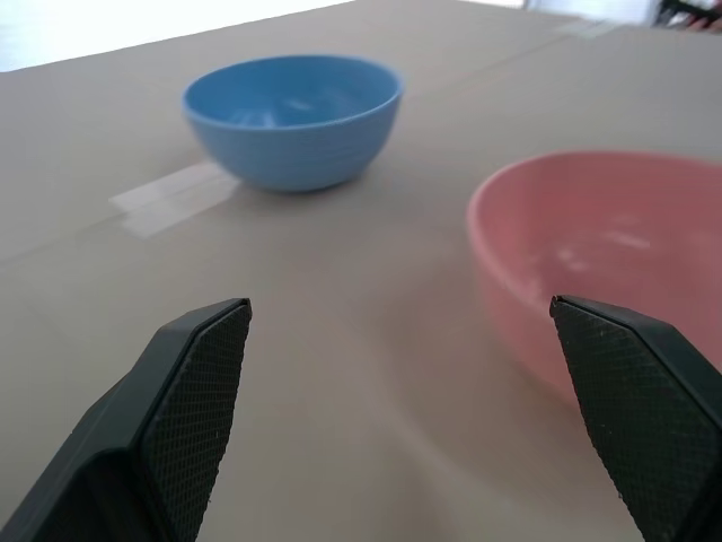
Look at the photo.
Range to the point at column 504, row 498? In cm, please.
~14.1 centimetres
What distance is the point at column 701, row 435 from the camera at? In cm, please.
~6.0 centimetres
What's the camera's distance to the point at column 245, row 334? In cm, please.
~9.9 centimetres
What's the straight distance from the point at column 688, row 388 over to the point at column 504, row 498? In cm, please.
~9.7 centimetres
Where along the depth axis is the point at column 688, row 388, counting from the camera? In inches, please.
~2.4 inches
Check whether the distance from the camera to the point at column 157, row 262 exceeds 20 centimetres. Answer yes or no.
yes
